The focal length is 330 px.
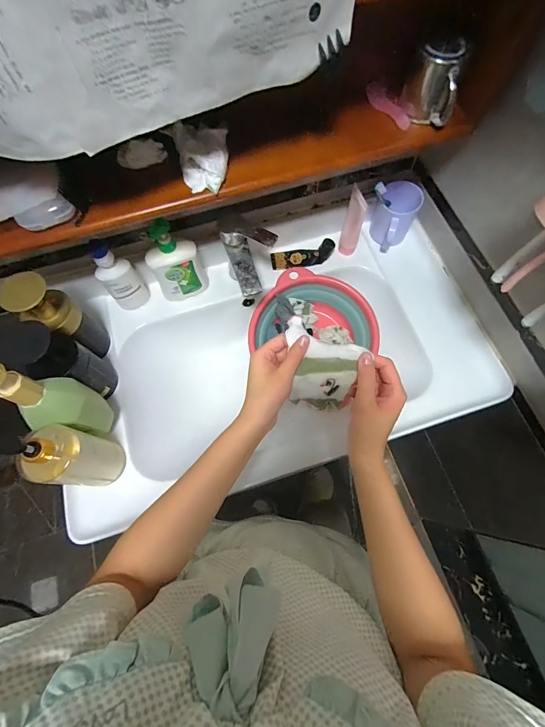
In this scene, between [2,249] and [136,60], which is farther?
[2,249]

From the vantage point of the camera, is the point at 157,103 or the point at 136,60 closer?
the point at 136,60

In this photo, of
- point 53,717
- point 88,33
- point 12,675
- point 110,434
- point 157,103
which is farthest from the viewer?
point 110,434

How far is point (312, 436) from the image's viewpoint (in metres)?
0.602

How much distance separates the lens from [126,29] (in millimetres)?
277

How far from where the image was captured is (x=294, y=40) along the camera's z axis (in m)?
0.330

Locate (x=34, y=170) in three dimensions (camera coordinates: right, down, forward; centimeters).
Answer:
(-28.5, -23.1, 39.9)

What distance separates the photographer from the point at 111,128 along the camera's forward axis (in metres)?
0.325

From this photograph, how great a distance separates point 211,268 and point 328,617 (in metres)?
0.654

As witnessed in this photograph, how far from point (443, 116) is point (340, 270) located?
31.7cm

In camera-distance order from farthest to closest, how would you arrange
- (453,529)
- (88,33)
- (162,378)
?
(453,529) > (162,378) > (88,33)

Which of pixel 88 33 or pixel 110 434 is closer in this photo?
pixel 88 33

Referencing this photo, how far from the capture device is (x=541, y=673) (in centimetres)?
103.4

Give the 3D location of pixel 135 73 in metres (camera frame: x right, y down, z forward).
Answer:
(-0.125, -0.264, 0.304)

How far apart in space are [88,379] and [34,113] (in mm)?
395

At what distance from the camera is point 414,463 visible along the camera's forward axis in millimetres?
1426

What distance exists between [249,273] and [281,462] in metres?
0.350

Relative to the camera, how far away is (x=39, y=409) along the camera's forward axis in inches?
18.03

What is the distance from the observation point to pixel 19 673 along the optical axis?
20.6 cm

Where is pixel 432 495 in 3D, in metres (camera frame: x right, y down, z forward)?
(0.653, 0.538, 1.362)

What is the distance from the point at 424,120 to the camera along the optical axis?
0.499 m

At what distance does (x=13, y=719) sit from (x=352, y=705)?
188 millimetres

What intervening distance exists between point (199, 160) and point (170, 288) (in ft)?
0.949
